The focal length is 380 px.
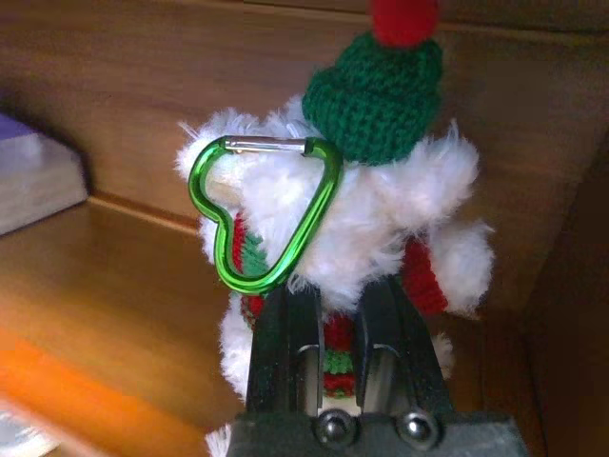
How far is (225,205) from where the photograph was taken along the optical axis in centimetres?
9.4

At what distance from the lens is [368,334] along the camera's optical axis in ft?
0.247

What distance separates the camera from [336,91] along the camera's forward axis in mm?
76

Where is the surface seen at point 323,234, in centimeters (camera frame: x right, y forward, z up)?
(0.5, 8.2, -0.2)

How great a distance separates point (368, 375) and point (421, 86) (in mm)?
60

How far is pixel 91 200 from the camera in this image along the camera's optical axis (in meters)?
0.351

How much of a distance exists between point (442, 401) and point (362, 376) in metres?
0.016

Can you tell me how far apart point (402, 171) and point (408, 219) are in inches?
0.43

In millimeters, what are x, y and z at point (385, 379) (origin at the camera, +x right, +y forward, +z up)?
(18, 75, -31)

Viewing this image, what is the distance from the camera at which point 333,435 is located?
0.059 meters

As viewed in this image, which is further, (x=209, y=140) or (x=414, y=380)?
(x=209, y=140)

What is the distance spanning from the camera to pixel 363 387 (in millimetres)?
76

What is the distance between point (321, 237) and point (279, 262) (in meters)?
0.011

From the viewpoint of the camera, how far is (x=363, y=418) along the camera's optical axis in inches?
2.37

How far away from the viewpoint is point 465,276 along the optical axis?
9.1 centimetres

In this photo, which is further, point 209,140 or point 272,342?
point 209,140

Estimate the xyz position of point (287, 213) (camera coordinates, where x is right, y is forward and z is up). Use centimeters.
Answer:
(-0.2, 8.4, 0.3)

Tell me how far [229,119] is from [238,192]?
0.024 meters

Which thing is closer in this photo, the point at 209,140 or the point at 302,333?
the point at 302,333

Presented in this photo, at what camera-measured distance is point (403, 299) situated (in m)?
0.082
